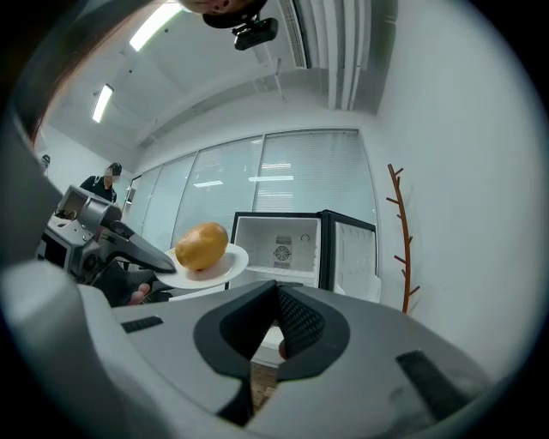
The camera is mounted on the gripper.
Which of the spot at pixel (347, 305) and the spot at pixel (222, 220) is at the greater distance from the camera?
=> spot at pixel (222, 220)
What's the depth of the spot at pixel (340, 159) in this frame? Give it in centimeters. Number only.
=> 103.5
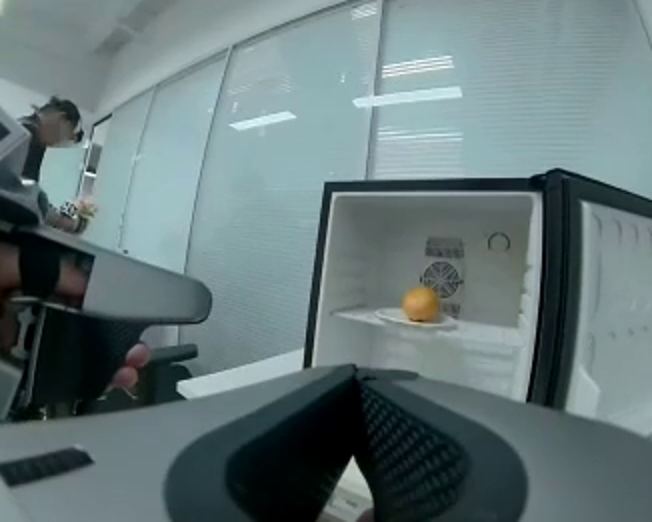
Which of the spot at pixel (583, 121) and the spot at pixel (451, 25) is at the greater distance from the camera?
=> spot at pixel (451, 25)
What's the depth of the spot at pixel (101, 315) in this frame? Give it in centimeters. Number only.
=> 12.0
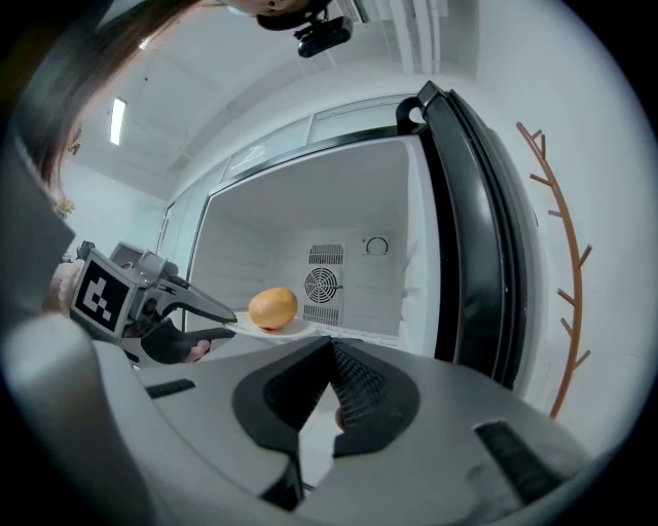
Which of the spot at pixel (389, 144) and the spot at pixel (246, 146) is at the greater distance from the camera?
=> spot at pixel (246, 146)
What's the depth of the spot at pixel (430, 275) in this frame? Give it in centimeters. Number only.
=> 9.7
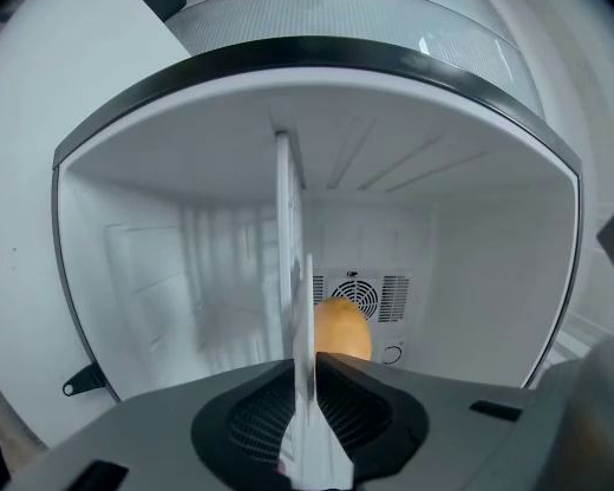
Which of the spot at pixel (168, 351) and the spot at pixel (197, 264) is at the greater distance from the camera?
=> spot at pixel (197, 264)
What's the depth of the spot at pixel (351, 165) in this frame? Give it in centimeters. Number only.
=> 13.8
